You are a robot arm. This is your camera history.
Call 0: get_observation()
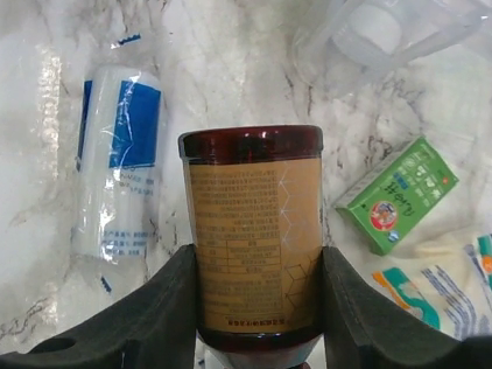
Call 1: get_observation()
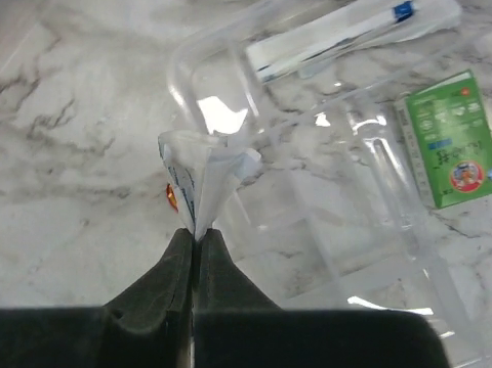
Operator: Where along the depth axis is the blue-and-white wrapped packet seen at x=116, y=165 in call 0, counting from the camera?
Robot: 7.6 inches
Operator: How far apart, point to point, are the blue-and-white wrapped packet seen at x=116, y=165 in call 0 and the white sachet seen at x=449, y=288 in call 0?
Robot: 6.4 inches
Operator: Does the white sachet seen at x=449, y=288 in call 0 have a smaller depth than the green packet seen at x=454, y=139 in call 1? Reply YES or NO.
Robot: NO
